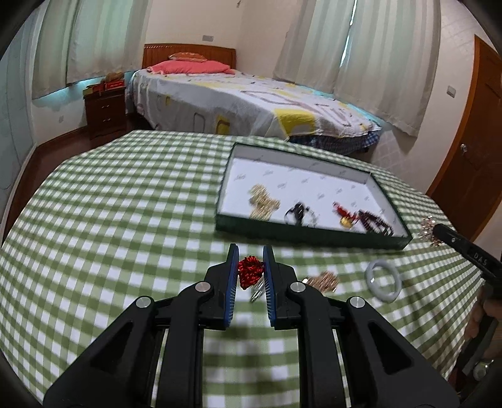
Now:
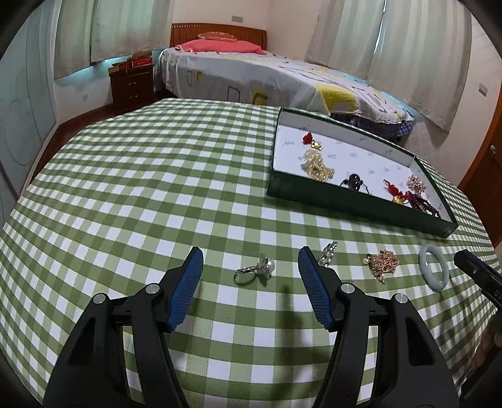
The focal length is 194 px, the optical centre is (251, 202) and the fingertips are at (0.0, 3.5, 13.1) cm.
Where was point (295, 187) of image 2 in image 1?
[237, 225]
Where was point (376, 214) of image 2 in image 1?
[318, 240]
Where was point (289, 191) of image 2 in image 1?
[234, 227]
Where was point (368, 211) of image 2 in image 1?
[309, 238]
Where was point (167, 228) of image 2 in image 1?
[136, 263]
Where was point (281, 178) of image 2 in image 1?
[225, 218]
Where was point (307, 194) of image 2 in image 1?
[250, 230]
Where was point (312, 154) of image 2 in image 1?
[258, 189]
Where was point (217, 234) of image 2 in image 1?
[174, 268]
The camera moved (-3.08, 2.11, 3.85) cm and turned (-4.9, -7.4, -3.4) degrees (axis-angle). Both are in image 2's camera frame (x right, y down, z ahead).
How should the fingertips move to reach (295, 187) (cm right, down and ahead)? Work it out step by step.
Match in image 1: (237, 225)
Lens distortion: small
With the camera's turn undone = (237, 225) rotated by (4.9, 7.4, 3.4) degrees = (261, 208)
Disparity in x = 261 - 295 = -34 px
Pixels from centre = 261 - 251 = 10 px
Depth = (focal length * move right - pixels from centre * move ahead) / disparity = (194 * (-3.08) - 10 * 3.85) / (-34) = (-597.52 - 38.5) / (-34) = -636.02 / (-34) = 18.7 cm
Right of the camera = (x - centre x) * depth / focal length = (295 - 251) * 18.7 / 194 = 4.2 cm
Down from the camera = (y - centre y) * depth / focal length = (187 - 202) * 18.7 / 194 = -1.4 cm
Offset = (right, down, depth) - fingertips = (4.2, -1.4, 18.7) - (0.0, 3.5, 13.1) = (4.2, -4.9, 5.6) cm
If I closed now, would that point be between the fingertips? no
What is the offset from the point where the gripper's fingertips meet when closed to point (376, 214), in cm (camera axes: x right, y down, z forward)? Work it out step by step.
Match in image 1: (318, 240)
Lens distortion: too large to triangulate
Depth by eye: about 19.2 cm
Right of the camera: about 14.6 cm
Down from the camera: about 1.4 cm
Offset = (right, down, depth) - fingertips = (14.6, 1.4, 19.2) - (0.0, 3.5, 13.1) = (14.6, -2.1, 6.1) cm
If I closed now, would that point be between the fingertips? no
